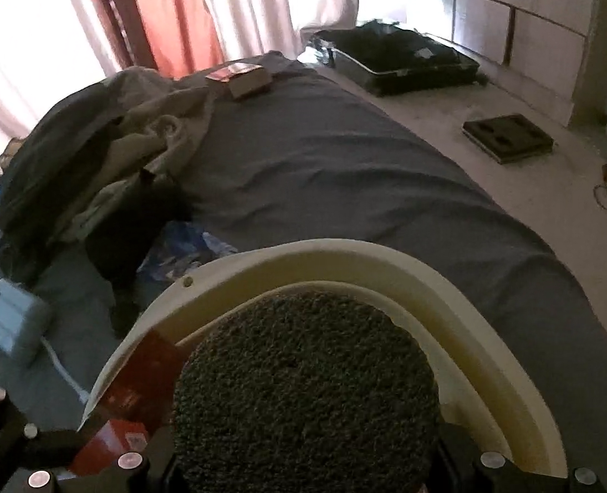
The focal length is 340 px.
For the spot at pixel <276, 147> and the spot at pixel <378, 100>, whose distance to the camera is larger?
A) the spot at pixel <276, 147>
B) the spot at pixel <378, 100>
B)
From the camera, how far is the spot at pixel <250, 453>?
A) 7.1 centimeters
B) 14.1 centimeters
A)
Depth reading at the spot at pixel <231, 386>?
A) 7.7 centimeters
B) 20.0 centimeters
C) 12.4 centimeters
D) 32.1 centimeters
A)
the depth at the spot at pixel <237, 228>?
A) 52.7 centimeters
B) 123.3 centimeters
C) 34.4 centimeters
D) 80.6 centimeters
C)
